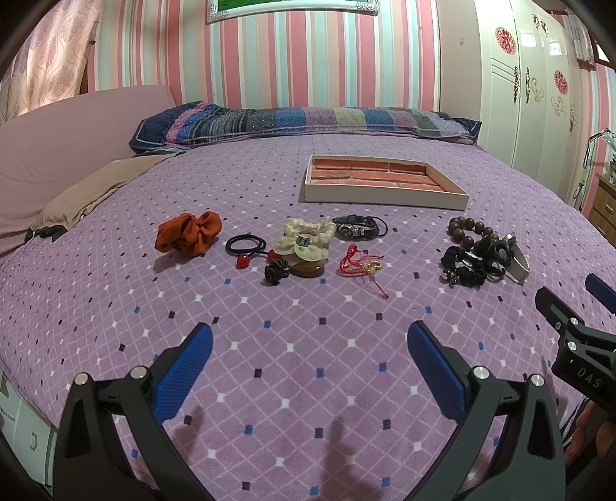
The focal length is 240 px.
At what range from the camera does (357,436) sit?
13.4 centimetres

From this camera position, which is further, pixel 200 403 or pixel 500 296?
pixel 500 296

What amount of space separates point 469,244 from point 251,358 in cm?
31.6

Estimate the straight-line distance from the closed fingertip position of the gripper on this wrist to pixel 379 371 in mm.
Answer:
96

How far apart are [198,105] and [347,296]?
6.105ft

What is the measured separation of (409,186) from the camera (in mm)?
503

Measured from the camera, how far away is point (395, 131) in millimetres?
1143

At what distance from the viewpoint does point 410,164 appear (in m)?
0.585

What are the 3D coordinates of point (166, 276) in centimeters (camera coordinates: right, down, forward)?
(-18.0, 3.0, 26.2)

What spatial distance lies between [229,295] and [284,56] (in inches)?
75.51

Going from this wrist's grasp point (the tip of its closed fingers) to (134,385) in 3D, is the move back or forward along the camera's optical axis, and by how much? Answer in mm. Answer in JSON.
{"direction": "back", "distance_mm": 76}

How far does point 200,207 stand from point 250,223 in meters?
0.146

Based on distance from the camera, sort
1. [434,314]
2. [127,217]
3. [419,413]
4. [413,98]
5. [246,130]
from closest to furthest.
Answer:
[419,413]
[434,314]
[127,217]
[246,130]
[413,98]

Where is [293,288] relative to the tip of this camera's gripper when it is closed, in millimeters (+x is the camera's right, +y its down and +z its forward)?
(-16, 3, 119)

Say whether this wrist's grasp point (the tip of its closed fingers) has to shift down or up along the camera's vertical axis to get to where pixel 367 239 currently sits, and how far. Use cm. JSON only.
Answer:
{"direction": "up", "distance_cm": 5.3}

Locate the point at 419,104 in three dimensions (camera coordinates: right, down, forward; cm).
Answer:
(92.9, -124.4, 154.5)

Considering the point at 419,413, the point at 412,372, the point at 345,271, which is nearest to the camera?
the point at 419,413

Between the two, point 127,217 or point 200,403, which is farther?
point 127,217

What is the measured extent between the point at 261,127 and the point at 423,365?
4.274 feet

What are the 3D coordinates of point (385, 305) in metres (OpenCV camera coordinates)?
(0.076, 0.052, 0.223)

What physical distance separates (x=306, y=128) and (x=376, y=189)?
919mm

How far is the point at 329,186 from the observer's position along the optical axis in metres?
0.406

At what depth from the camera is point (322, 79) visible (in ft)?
4.860

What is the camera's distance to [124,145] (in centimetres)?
100.1

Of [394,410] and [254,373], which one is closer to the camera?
[394,410]

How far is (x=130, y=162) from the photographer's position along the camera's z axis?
0.832 meters

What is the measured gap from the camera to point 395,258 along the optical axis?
284 mm
